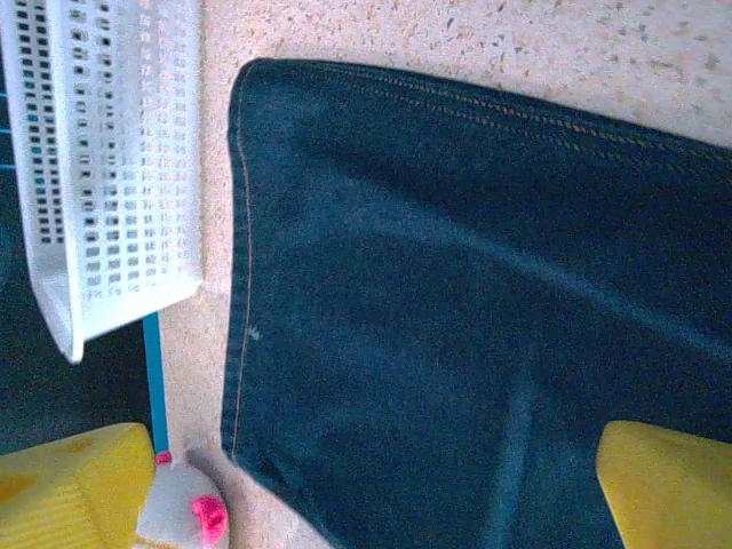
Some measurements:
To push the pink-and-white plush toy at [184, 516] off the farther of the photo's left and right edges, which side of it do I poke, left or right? Left.
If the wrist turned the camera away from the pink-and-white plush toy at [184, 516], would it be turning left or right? Right.
